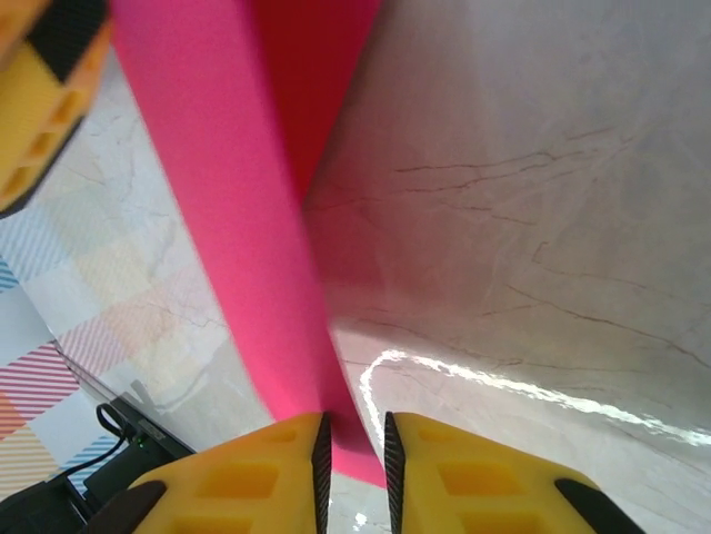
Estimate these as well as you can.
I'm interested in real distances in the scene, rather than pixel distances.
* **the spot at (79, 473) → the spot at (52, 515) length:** 4.8 centimetres
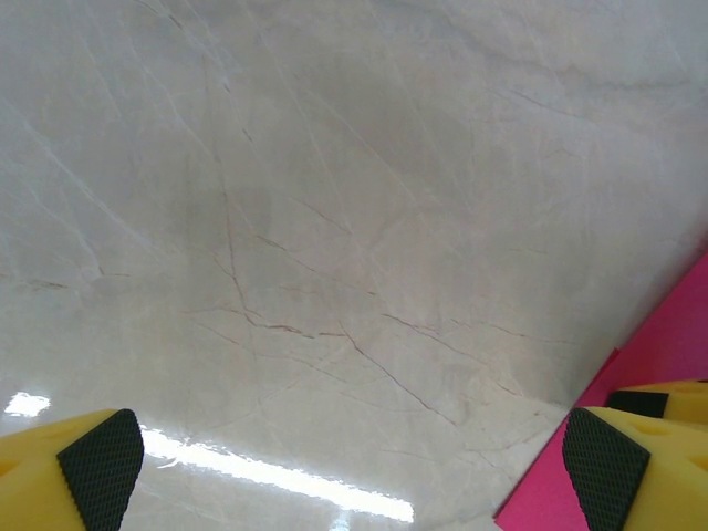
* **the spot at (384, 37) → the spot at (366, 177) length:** 4.9 centimetres
